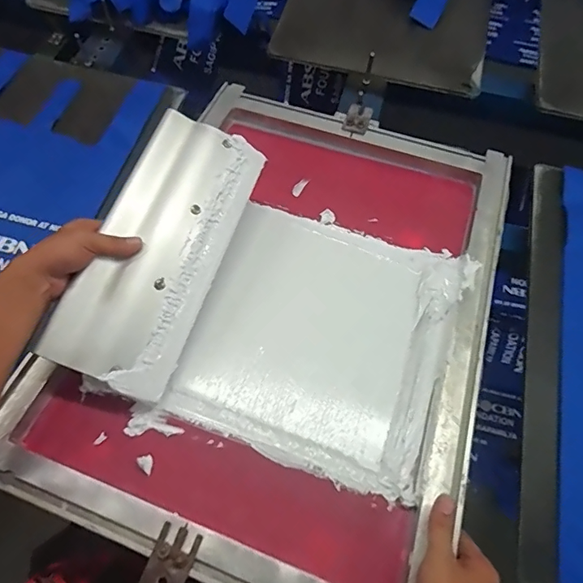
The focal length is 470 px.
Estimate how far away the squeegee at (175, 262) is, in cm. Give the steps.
Endpoints: (216, 128), (92, 378)
Physical size ≈ 33.1 cm
Size in the image = √((216 - 92)² + (378 - 128)²) = 279 px
Distance from the camera = focal length × physical size / size in the image = 470 × 33.1 / 279 = 55.8 cm
